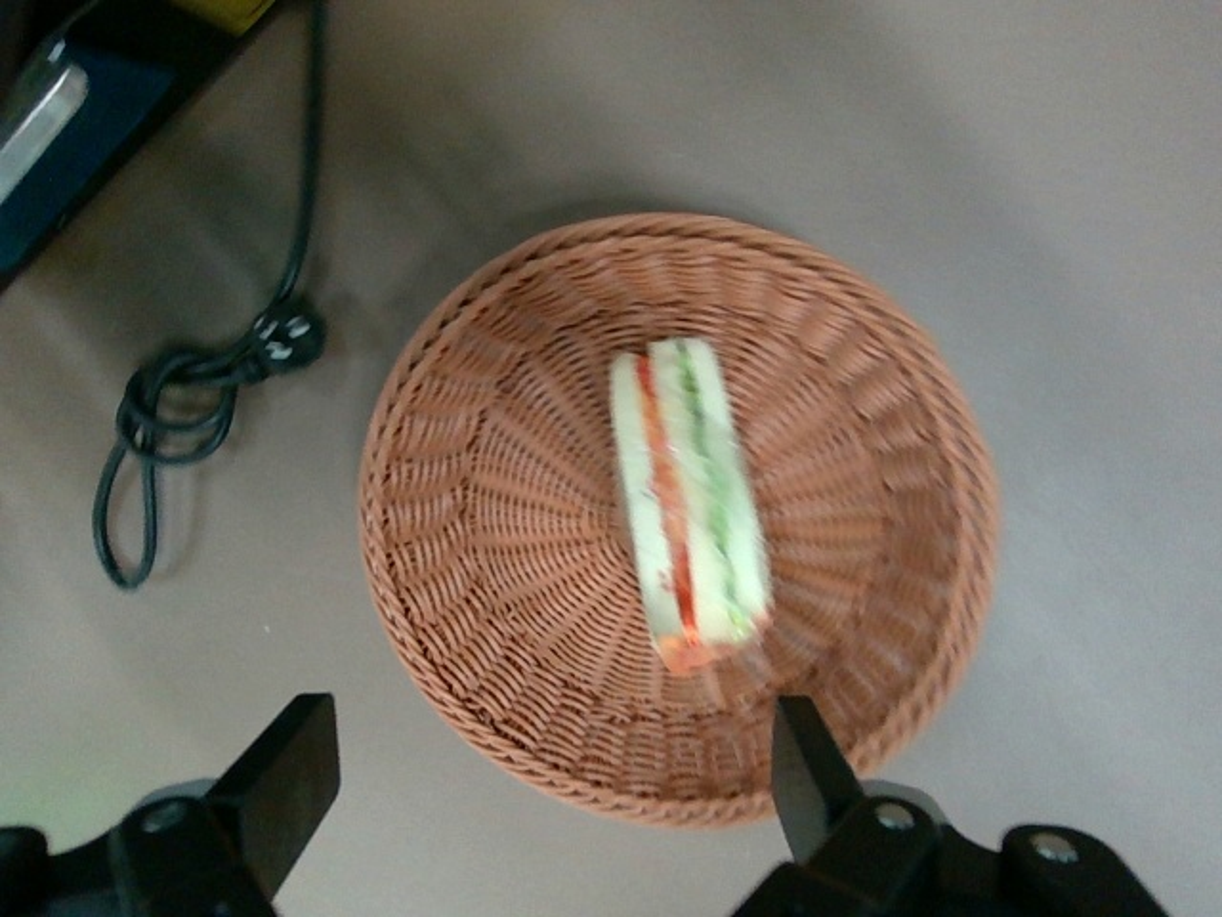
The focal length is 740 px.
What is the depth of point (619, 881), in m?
0.447
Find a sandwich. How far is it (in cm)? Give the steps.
Location: (688, 503)
Edges: (626, 515), (750, 490)
Span in pixels = sqrt((750 - 626)^2 + (515 - 490)^2) = 126 px
True span ≈ 5.0 cm
Depth = focal length * true span / span in pixels = 740 * 5.0 / 126 = 29.4 cm
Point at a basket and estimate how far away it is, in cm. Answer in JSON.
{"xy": [480, 497], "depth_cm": 39.9}
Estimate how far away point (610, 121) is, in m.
0.357
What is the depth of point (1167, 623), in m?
0.360
